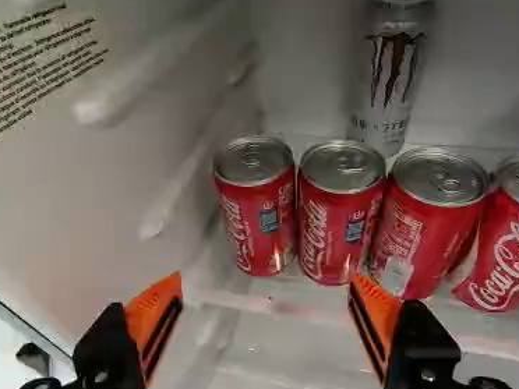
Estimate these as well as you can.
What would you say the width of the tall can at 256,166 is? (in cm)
~5.0 centimetres
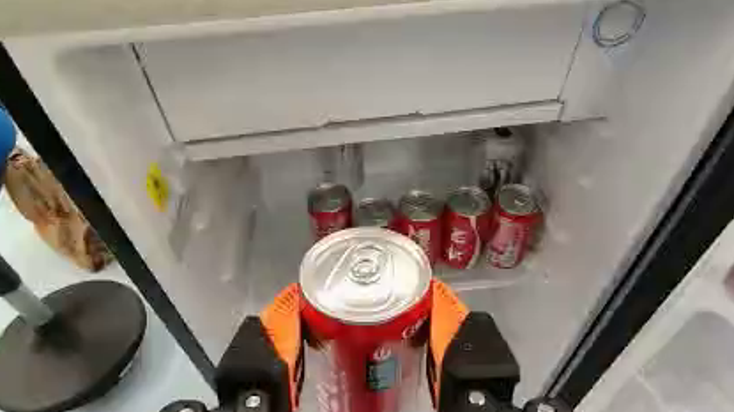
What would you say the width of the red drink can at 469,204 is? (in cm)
~5.3 centimetres
